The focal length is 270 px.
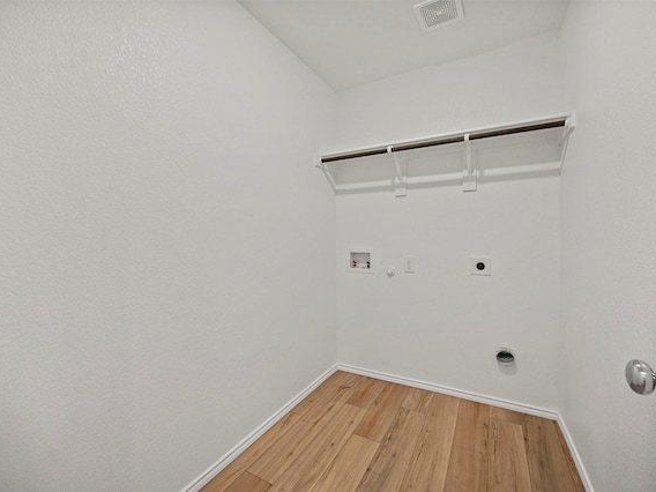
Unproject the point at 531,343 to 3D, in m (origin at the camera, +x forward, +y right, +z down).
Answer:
(1.71, 1.34, 0.64)

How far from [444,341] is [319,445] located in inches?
43.5

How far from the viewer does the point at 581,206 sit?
1.23 meters

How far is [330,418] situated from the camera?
175 centimetres

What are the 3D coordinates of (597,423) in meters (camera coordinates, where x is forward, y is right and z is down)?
(1.05, 1.10, 0.72)

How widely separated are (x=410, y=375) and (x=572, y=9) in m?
2.47

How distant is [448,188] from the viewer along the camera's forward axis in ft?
6.32

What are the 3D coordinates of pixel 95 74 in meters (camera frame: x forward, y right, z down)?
(0.95, -0.80, -0.59)

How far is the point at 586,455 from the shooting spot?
3.92ft

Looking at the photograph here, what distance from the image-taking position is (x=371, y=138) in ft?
7.36

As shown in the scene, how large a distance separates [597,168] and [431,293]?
1.21 m

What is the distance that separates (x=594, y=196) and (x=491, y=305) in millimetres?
963

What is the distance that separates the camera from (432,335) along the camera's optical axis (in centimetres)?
202

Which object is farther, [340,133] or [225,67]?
[340,133]

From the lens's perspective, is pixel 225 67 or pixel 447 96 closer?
pixel 225 67

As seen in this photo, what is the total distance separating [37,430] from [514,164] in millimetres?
2537

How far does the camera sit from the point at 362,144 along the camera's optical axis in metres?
2.28

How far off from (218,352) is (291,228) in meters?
0.89

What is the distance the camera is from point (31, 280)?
826 millimetres

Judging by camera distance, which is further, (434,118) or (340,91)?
(340,91)

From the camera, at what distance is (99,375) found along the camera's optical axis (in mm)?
963

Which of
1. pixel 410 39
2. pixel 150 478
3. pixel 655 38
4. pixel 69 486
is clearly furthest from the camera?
pixel 410 39

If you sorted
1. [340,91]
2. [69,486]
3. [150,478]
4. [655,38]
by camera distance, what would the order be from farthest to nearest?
[340,91], [150,478], [69,486], [655,38]
